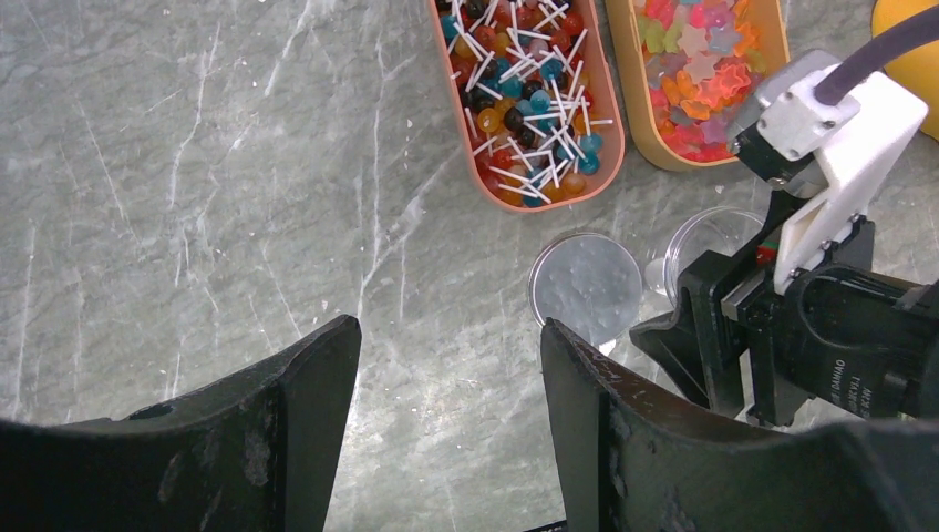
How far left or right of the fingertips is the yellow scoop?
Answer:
Right by 33.2 centimetres.
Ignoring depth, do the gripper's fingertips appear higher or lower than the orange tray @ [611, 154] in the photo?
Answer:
Lower.
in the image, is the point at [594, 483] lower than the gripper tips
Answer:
Yes.
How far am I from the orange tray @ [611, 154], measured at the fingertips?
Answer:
~22.3 centimetres.
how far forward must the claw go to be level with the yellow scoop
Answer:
~25.7 centimetres.
